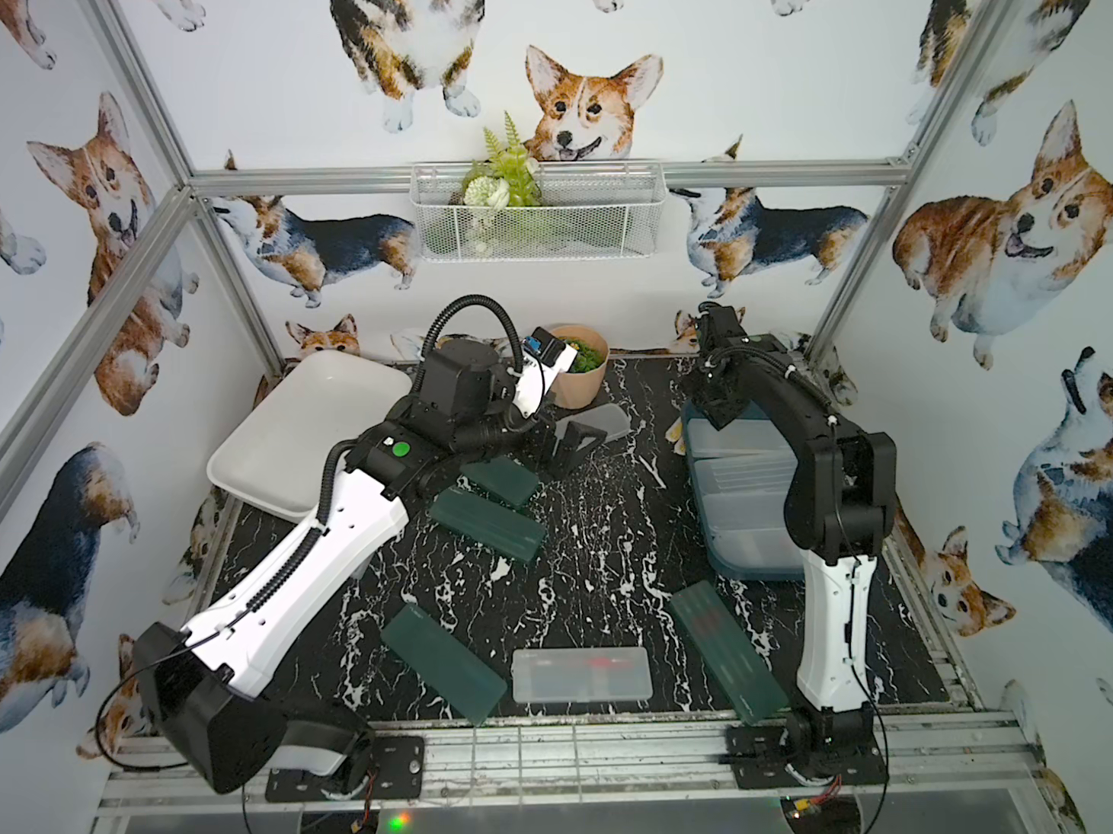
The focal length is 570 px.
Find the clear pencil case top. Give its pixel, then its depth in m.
(611, 420), 1.136 m
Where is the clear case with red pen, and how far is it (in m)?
(607, 674), 0.824 m
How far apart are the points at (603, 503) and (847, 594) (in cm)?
44.6
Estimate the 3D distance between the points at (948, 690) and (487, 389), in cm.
82.8
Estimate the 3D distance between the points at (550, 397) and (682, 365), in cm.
60.8
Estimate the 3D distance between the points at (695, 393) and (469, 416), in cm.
51.7
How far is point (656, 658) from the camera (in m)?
0.84
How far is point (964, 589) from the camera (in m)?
0.88
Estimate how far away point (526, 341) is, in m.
0.58
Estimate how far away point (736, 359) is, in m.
0.76
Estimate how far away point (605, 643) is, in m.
0.86
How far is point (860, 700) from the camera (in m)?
0.66
